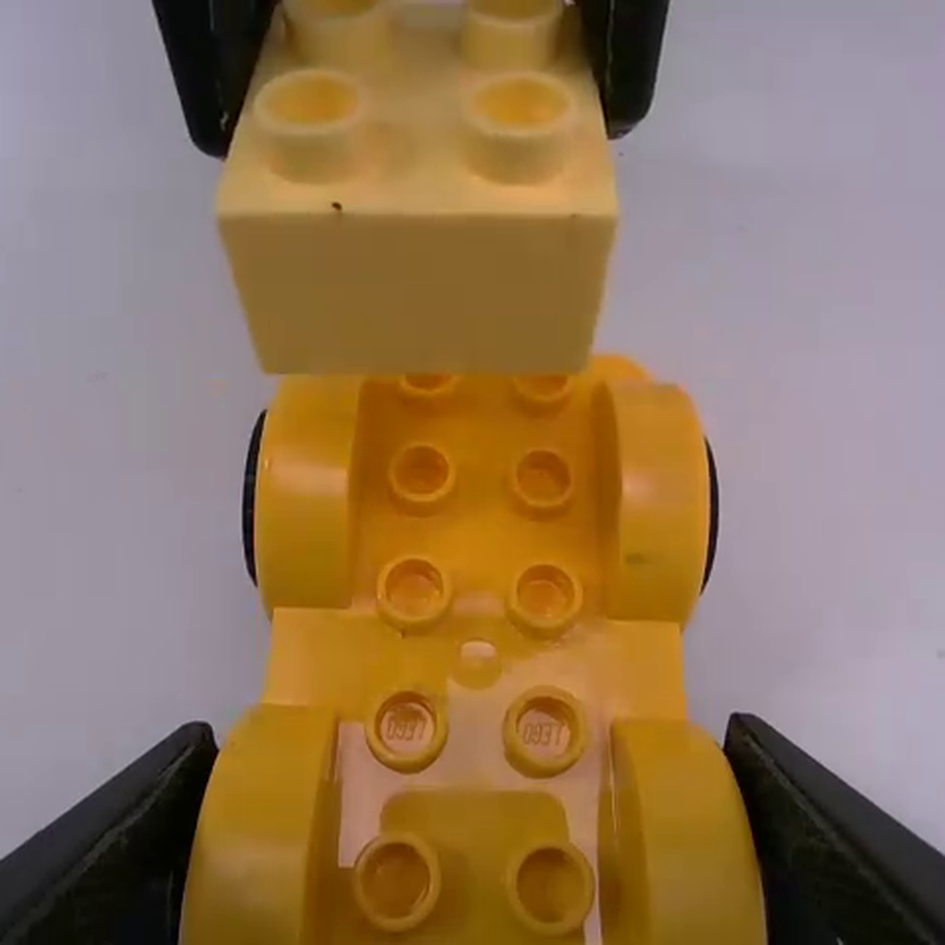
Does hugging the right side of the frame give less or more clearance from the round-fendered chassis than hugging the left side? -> more
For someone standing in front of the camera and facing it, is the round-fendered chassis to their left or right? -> right
